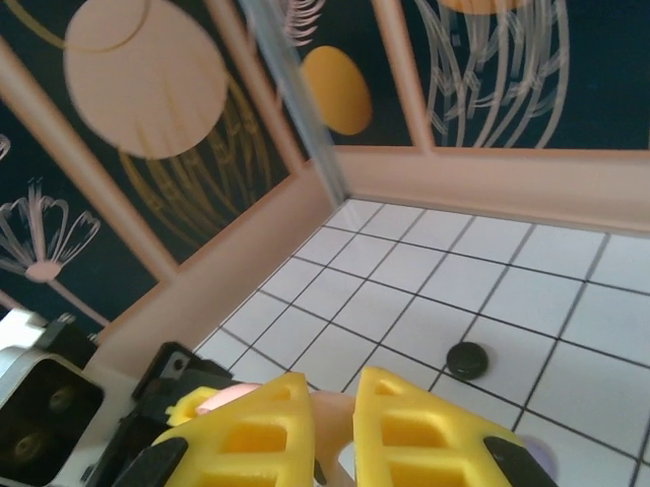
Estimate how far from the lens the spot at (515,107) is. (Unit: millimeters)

568 millimeters

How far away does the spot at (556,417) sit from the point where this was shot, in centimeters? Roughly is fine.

41 centimeters

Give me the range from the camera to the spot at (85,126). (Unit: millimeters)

600 millimeters

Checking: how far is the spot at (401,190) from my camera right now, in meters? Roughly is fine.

0.84 meters

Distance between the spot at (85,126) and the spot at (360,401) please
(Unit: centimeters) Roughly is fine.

68 centimeters

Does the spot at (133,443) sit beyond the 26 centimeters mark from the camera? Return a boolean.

false

